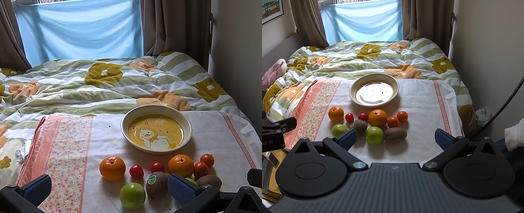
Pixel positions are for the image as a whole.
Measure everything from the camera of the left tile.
Operator: What's the range from the camera to the spot at 222,136? Reply in plain English.
Robot: The camera is separated from the spot at 222,136 by 20.0 inches.
Operator: Next: the spot at 4,129 or the spot at 47,79, which is closer to the camera? Reply in plain English.
Robot: Weighing the spot at 4,129 against the spot at 47,79 for camera distance, the nearer is the spot at 4,129.
Operator: i need the depth for the spot at 43,22
Reply in plain English.
Robot: Looking through the camera, the spot at 43,22 is about 57.2 inches away.
Operator: Depth-wise, which is further back, the spot at 19,121 or the spot at 110,50? Reply in plain English.
Robot: Of the pair the spot at 19,121 and the spot at 110,50, the one farther out is the spot at 110,50.
Operator: Give me the range from the camera to the spot at 226,93. Reply in plain English.
Robot: Seen from the camera, the spot at 226,93 lies at a depth of 38.4 inches.
Operator: How far are the spot at 19,121 and the spot at 4,129 from each other? Reply in plain English.
Robot: The segment joining the spot at 19,121 and the spot at 4,129 has a length of 4.2 inches.
